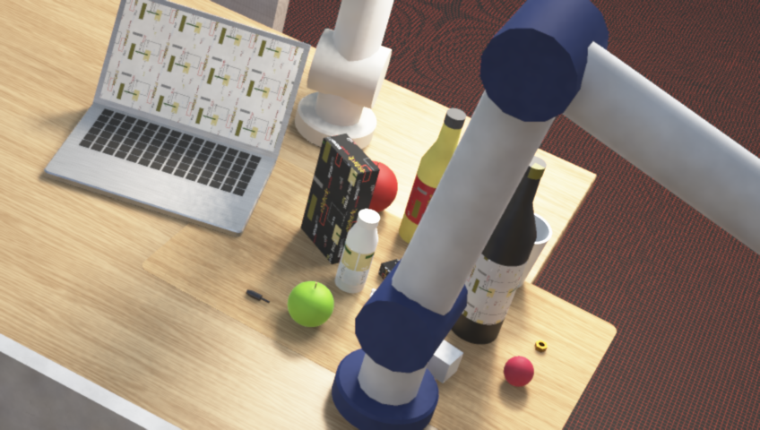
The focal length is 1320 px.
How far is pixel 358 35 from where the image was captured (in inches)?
82.46

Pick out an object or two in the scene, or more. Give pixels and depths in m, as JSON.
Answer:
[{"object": "cube", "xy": [444, 362], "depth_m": 1.801}, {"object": "ball", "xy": [518, 371], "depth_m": 1.822}]

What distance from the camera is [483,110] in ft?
4.755

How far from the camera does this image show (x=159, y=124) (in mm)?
2116

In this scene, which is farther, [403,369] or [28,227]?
[28,227]

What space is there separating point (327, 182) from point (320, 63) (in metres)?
0.278

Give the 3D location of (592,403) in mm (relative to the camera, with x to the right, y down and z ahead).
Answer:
(497, 440, 3087)

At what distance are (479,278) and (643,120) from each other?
1.713 feet

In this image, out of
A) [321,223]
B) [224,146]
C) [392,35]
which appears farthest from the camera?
[392,35]

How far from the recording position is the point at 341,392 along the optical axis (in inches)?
67.49

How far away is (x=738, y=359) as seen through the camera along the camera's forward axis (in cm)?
334.3

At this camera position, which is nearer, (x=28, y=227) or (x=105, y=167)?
(x=28, y=227)

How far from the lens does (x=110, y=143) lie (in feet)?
6.707

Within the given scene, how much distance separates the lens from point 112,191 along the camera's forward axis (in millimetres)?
1957

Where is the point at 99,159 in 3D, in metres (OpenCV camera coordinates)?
(-0.425, -0.084, 2.008)

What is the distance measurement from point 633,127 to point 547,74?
10.5cm

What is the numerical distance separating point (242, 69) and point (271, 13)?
107.0 centimetres

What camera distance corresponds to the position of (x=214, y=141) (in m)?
2.115
